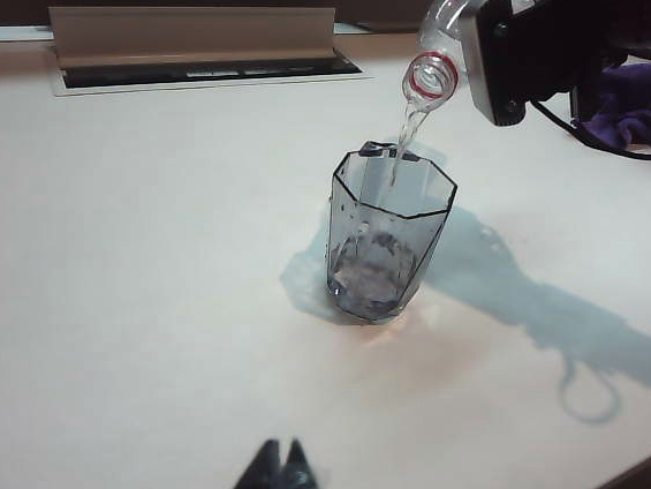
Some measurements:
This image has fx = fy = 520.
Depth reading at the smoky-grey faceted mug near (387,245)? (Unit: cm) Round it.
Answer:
Around 33 cm
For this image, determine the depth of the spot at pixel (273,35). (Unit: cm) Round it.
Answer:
Around 73 cm
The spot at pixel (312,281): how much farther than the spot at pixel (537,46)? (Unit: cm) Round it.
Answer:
Around 11 cm
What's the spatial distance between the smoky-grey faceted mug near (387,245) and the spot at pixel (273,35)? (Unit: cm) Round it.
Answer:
Around 51 cm
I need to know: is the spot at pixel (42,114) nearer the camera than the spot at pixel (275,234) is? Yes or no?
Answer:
No
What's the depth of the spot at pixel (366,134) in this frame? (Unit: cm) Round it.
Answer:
Around 60 cm
